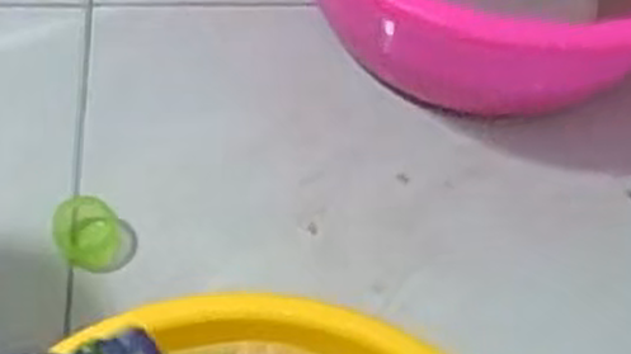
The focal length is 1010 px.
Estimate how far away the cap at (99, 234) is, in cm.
73.6
